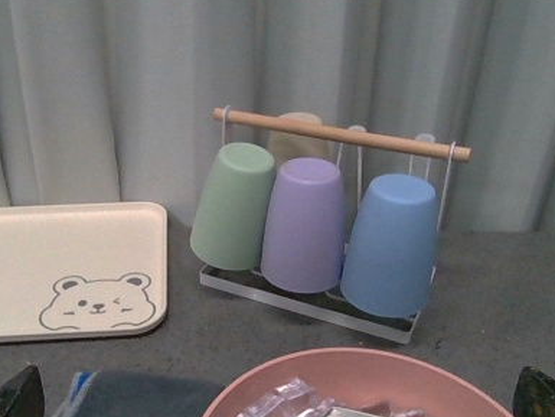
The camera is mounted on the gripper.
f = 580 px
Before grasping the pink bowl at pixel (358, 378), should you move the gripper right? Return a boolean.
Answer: True
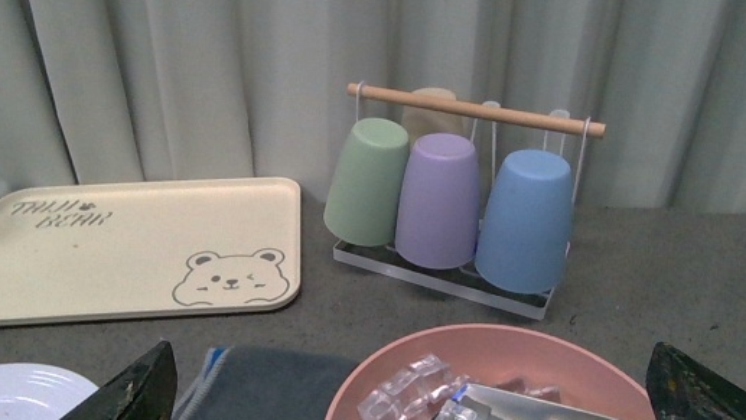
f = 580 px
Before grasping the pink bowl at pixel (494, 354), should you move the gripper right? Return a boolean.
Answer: True
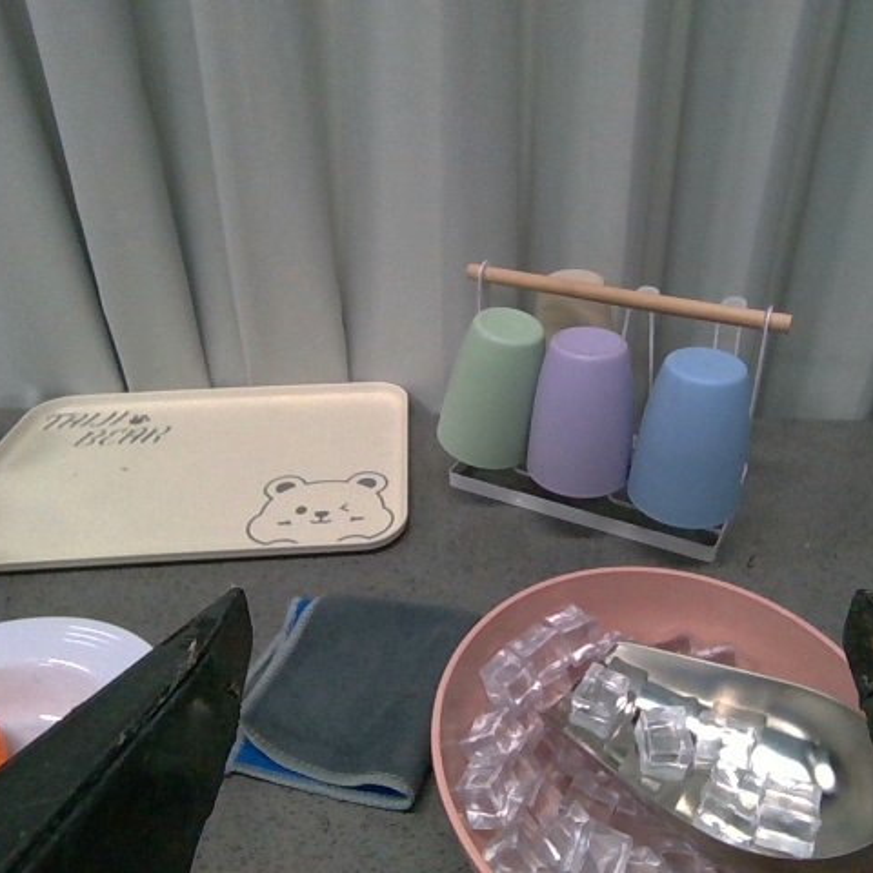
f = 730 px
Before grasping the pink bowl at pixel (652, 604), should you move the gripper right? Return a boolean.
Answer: True
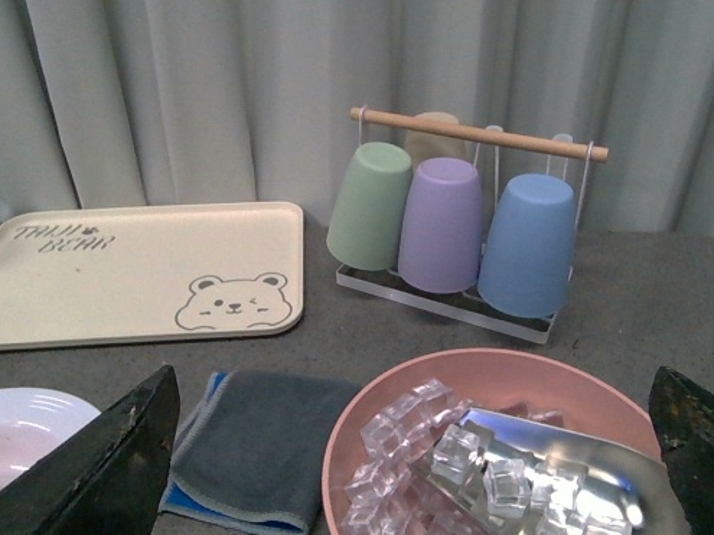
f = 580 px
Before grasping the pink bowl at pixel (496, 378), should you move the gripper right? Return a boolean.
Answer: True
